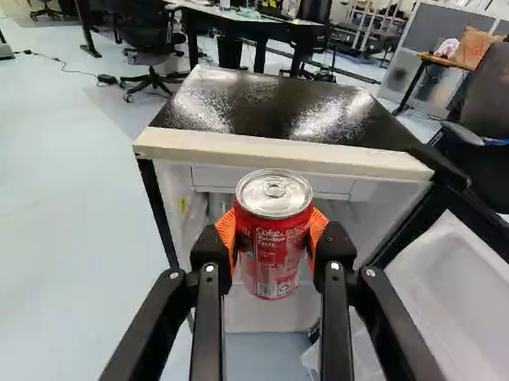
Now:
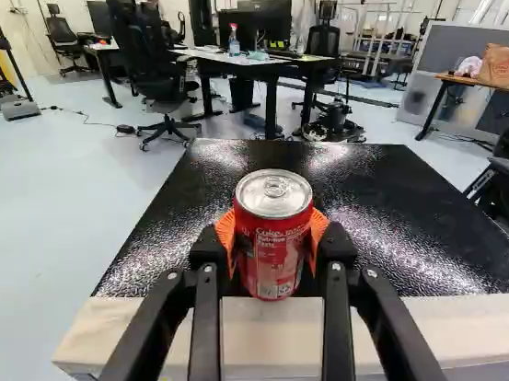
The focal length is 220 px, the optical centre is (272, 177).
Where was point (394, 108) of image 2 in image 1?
[377, 84]
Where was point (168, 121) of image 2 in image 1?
[153, 73]
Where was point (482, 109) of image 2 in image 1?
[454, 91]
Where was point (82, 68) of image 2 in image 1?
[54, 12]
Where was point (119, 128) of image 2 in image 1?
[100, 77]
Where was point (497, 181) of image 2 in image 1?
[444, 142]
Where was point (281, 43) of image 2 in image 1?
[273, 3]
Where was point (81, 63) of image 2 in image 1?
[54, 5]
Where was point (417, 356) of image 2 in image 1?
on the gripper
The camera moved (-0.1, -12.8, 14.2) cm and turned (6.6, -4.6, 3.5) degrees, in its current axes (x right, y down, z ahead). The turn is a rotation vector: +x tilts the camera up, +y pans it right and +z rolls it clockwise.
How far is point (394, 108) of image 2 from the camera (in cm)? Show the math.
Same point in image 1: (377, 84)
Lens distortion: small
Without the rotation = (377, 84) rotated by (-6.6, 4.6, -3.5) degrees = (389, 103)
Disparity in x = 389 − 394 = -5 px, too small to triangulate
Depth ≈ 377.5 cm
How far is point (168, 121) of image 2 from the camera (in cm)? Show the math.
Same point in image 1: (153, 73)
Lens distortion: small
Without the rotation = (153, 73) rotated by (-6.6, 4.6, -3.5) degrees = (175, 112)
Disparity in y = 112 − 121 = -9 px, too small to triangulate
Depth ≈ 218.3 cm
